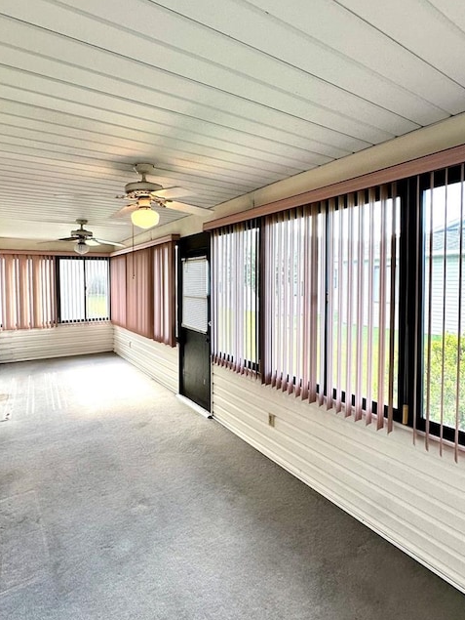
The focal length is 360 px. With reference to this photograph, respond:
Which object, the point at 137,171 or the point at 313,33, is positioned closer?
the point at 313,33

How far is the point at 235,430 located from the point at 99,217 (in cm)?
323

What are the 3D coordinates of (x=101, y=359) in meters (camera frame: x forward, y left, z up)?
(7.34, 2.72, -1.01)

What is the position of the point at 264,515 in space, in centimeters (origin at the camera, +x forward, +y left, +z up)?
(260, -22, -142)

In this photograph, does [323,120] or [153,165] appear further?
[153,165]

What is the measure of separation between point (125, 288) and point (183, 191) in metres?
4.70

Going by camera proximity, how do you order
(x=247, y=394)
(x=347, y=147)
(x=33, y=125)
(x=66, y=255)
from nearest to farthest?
(x=33, y=125) → (x=347, y=147) → (x=247, y=394) → (x=66, y=255)

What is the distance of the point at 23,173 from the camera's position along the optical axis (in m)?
2.70

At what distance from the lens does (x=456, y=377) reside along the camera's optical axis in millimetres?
1953

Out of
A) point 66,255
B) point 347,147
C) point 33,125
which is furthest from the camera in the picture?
point 66,255

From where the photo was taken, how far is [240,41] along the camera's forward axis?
126 centimetres

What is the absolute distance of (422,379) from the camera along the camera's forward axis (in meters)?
2.15

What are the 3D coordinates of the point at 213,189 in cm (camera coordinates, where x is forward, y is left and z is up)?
(341, 19, 117)

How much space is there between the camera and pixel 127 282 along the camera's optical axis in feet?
22.6

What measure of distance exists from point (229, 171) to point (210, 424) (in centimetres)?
276

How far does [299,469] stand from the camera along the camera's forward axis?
3086 millimetres

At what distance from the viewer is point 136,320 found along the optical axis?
6.39m

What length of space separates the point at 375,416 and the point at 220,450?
1687 mm

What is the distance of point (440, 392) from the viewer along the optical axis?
6.73 ft

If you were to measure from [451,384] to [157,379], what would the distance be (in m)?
4.58

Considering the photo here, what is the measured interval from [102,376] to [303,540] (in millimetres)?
4615

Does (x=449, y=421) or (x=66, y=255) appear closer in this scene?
(x=449, y=421)

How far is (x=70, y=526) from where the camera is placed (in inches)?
94.2
